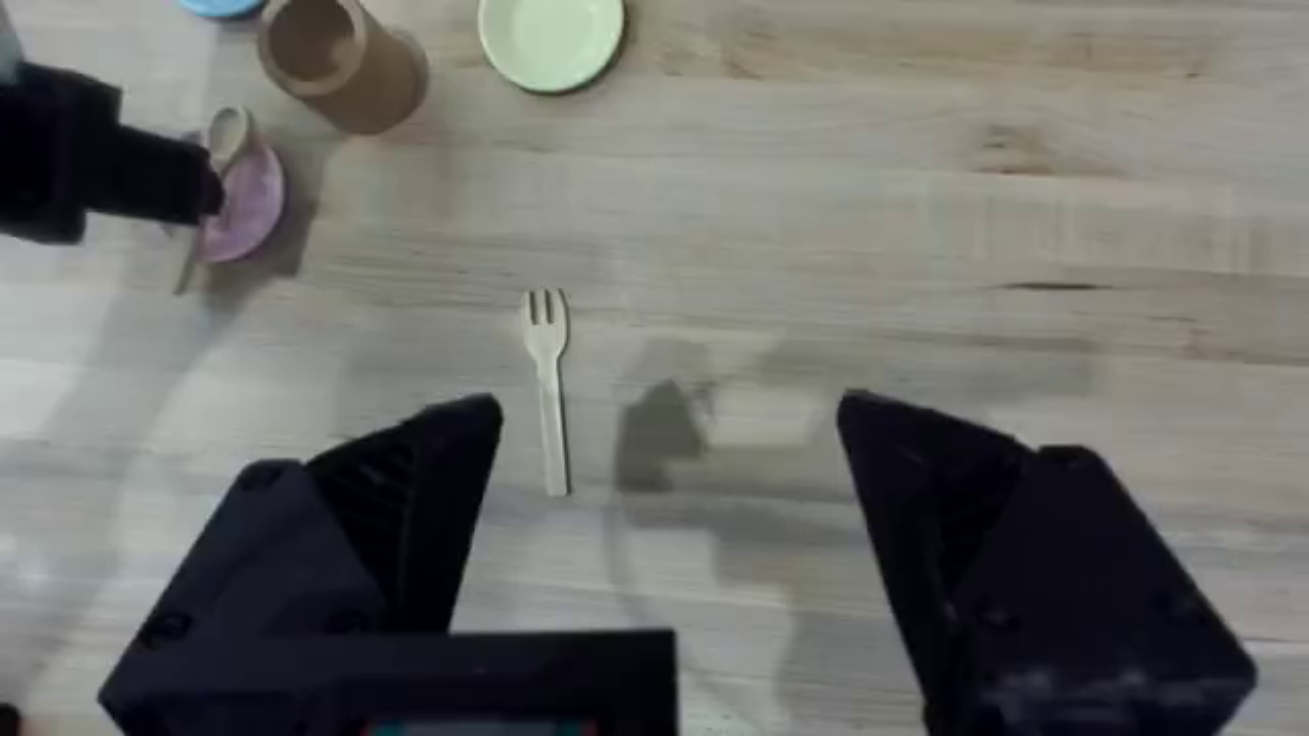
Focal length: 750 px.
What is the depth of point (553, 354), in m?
0.404
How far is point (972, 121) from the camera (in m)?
0.394
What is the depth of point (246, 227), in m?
0.418
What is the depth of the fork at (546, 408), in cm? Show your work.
Real size ≈ 10.9 cm
Opposite edges: (545, 289), (548, 491)
Size in pixels = √((548 - 545)² + (491 - 289)²) = 202 px
Depth = focal length · real size / size in pixels = 750 · 10.9 / 202 = 40.5 cm
